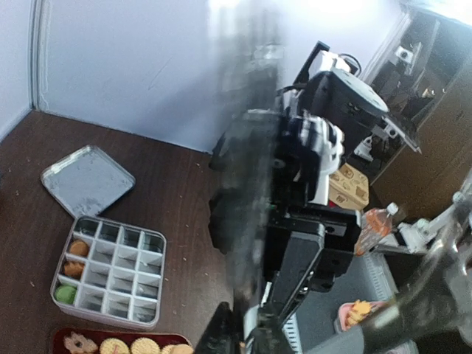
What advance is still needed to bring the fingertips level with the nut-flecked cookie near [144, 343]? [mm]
Still 131mm.
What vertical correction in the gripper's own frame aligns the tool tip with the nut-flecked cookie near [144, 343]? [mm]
The gripper should go 290mm down.
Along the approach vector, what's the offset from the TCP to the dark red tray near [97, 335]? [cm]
11.6cm forward.
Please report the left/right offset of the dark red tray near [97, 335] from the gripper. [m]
Approximately 0.242m left.
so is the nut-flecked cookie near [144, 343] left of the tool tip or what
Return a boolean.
True
